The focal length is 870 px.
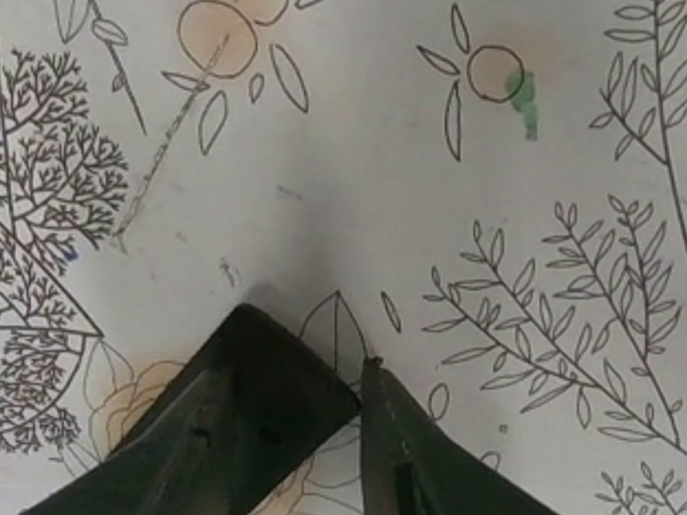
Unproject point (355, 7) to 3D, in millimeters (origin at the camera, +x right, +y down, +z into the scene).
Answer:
(2, -36, 126)

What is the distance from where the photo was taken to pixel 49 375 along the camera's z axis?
0.533ft

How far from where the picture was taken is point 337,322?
0.15m

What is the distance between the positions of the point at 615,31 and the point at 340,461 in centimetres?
8.7

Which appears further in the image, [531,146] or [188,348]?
[188,348]

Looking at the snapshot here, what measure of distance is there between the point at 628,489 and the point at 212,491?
0.08 meters

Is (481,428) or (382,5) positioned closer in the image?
(382,5)

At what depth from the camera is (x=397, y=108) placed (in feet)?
0.43

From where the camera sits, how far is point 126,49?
0.13 meters

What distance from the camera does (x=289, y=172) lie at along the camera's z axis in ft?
0.45

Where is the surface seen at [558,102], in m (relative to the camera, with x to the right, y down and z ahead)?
(0.031, -0.022, 0.127)

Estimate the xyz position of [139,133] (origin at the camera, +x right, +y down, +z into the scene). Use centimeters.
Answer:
(-3.3, -2.0, 13.9)

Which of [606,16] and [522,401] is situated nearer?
[606,16]

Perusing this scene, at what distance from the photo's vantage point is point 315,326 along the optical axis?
0.15 m

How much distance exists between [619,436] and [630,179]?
0.05 m

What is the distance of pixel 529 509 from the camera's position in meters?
0.09

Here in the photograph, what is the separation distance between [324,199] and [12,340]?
0.223 feet

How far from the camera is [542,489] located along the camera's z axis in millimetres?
154

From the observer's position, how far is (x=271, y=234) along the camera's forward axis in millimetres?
143

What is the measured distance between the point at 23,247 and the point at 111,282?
0.02 m

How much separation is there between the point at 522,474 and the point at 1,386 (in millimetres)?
100
